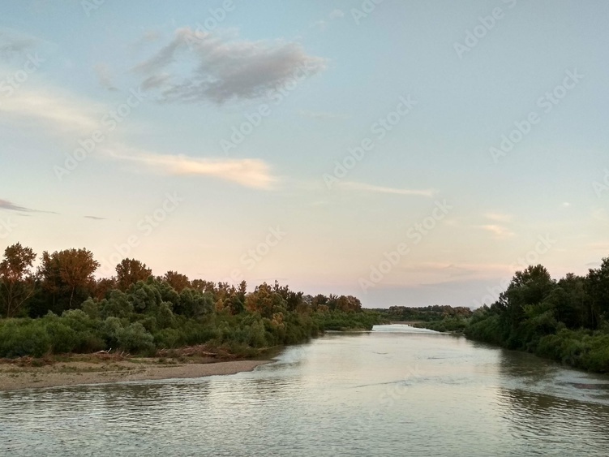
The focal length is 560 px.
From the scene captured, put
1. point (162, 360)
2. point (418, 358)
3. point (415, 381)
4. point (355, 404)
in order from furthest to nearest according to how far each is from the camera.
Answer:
point (418, 358), point (162, 360), point (415, 381), point (355, 404)

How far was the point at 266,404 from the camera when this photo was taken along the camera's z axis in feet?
88.5

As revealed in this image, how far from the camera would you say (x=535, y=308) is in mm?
70518

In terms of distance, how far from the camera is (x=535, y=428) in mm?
22502

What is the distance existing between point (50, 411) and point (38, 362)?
1499 centimetres

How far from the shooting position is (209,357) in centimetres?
5096

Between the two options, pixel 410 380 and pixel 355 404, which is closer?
pixel 355 404

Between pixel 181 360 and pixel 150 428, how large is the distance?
87.3ft

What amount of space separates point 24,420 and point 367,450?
13180 millimetres

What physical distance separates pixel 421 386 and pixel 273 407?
38.4 ft

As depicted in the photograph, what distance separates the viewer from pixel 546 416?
24.9 meters

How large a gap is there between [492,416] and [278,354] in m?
37.5

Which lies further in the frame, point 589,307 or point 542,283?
point 542,283

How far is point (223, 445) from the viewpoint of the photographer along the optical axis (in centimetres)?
1925

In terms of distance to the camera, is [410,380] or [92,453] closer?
[92,453]

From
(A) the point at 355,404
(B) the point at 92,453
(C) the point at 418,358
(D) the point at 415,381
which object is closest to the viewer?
(B) the point at 92,453

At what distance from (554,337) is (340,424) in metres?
42.9

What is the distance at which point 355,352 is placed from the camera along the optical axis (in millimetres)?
63380

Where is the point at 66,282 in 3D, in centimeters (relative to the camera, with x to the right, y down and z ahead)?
(-2955, 664, 6988)

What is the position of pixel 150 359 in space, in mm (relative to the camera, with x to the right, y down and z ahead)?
(-12531, 10623, 45748)

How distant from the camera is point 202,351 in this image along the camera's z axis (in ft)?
168

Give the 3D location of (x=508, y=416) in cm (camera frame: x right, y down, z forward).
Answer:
(910, 841, 2487)

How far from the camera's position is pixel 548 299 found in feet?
224
